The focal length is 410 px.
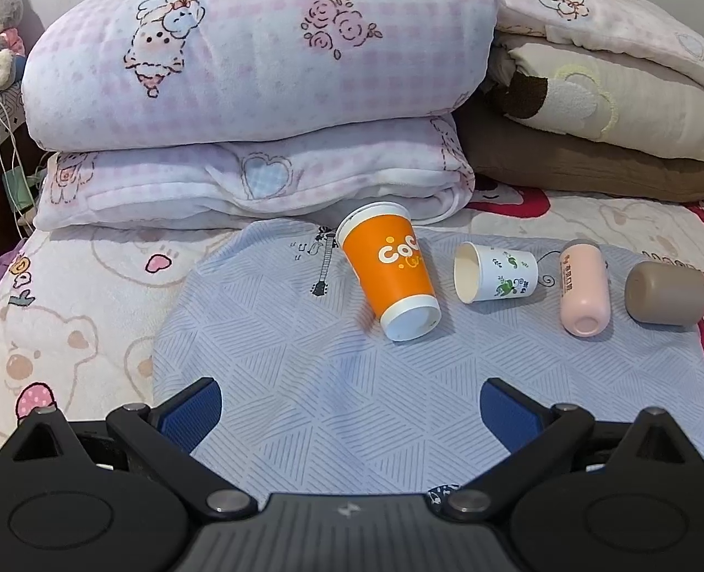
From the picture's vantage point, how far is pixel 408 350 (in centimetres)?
42.4

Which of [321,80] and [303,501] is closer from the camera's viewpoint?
[303,501]

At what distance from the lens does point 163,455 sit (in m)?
0.07

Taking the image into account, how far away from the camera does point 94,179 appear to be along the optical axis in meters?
0.48

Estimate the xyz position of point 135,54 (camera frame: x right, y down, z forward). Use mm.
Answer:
(-259, -279, 385)

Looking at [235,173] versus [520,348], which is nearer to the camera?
[520,348]

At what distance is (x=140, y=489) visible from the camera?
59mm

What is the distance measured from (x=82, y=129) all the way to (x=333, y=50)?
1.121ft

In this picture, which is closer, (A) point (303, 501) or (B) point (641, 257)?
(A) point (303, 501)

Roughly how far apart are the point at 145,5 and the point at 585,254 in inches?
24.77

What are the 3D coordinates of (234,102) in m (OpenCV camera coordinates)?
(-0.137, -0.216, 0.437)

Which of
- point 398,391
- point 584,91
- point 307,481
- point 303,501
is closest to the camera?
point 303,501

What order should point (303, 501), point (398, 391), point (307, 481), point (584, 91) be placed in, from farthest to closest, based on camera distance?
1. point (584, 91)
2. point (398, 391)
3. point (307, 481)
4. point (303, 501)

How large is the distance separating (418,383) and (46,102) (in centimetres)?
58.5

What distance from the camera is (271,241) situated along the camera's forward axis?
1.759 ft

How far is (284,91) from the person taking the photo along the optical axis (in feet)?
1.42

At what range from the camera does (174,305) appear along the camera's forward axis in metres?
0.48

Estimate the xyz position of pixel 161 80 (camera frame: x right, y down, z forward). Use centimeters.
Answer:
(-22.4, -24.3, 40.4)

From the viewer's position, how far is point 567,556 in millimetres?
45

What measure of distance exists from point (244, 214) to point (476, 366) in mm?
369

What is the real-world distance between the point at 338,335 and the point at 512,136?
43.7 cm

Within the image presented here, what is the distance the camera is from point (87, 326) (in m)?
0.45

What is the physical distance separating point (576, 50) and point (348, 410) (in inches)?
24.59
